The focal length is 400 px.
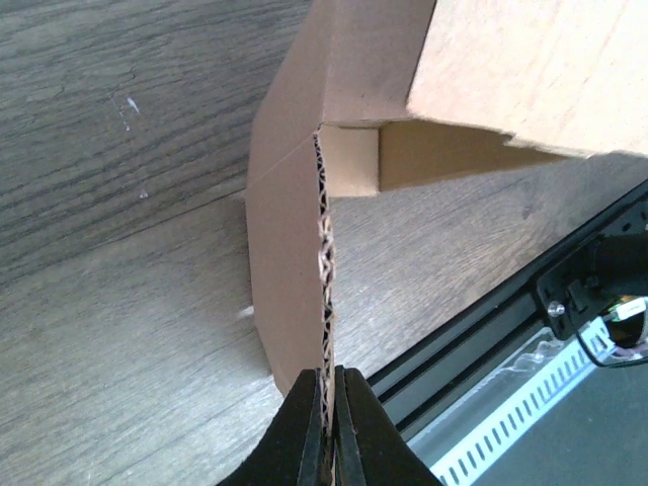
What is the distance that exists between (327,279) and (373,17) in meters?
0.065

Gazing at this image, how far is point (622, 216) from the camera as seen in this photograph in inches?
17.27

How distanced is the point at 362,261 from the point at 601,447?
32.8 centimetres

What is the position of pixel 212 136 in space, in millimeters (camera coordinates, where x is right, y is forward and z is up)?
(-86, 292, 81)

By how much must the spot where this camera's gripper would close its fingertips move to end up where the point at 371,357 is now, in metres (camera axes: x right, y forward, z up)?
(0.034, 0.229, -0.056)

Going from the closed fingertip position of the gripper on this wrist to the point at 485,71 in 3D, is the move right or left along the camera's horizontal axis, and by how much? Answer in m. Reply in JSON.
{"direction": "right", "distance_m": 0.028}

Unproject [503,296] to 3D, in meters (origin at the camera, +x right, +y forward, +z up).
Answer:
(0.169, 0.380, -0.048)

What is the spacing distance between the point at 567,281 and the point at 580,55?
1.254ft

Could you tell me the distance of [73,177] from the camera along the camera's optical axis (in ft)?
0.842

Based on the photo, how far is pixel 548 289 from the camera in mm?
387

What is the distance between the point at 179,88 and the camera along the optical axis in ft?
0.940

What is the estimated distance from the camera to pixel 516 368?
0.371 meters

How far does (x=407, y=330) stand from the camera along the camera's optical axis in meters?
0.338

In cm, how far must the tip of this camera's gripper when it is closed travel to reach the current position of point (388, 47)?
8.4

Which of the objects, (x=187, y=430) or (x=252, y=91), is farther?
(x=252, y=91)

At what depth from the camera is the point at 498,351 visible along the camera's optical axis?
36.9cm

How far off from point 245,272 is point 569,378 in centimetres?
34.2

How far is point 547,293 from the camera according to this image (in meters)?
0.388

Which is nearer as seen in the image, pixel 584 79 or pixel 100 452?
pixel 584 79

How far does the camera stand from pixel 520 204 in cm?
40.0

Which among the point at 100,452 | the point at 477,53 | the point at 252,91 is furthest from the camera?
the point at 252,91

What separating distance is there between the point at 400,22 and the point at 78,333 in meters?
0.259

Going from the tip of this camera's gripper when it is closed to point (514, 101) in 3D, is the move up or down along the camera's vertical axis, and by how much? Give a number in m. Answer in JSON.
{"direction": "up", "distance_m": 0.062}

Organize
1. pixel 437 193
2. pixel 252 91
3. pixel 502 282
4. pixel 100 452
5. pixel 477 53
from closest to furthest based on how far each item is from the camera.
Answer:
pixel 477 53 → pixel 100 452 → pixel 252 91 → pixel 437 193 → pixel 502 282

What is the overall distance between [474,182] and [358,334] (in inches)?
7.29

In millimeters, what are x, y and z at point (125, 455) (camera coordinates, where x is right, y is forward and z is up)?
(-131, 253, -135)

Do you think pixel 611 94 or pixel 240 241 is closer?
pixel 611 94
